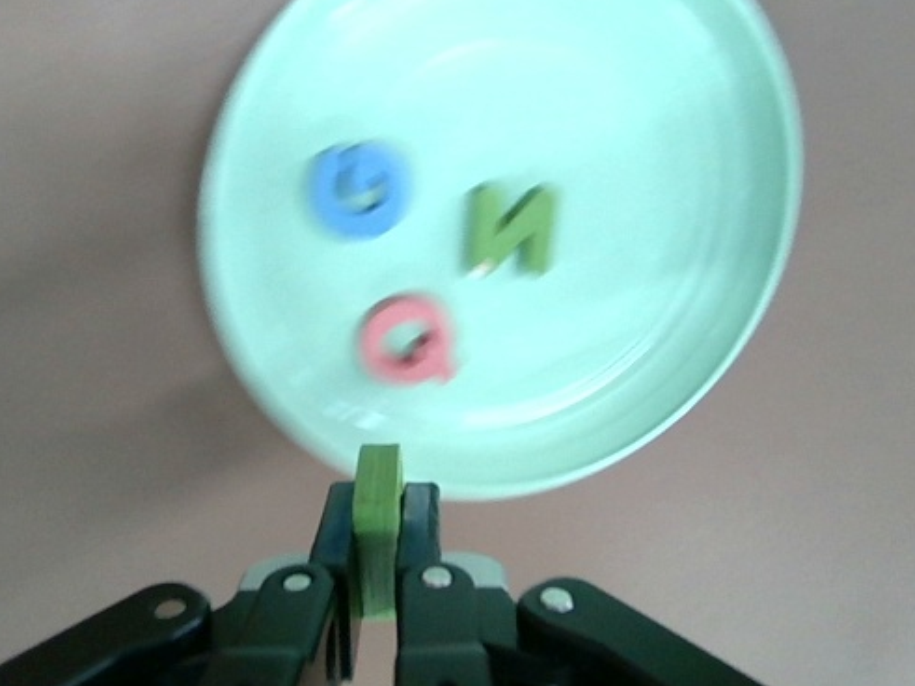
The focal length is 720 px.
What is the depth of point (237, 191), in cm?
21.3
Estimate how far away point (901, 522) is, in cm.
35.0
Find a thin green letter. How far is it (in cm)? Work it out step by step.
Position in the image: (375, 524)
Edge pixels: (369, 618), (381, 445)
Span in pixels = √((381 − 369)² + (618 − 445)²) = 173 px
Actual span ≈ 3.4 cm
Depth = focal length × actual span ÷ span in pixels = 720 × 3.4 ÷ 173 = 14.2 cm
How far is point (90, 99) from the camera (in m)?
0.213
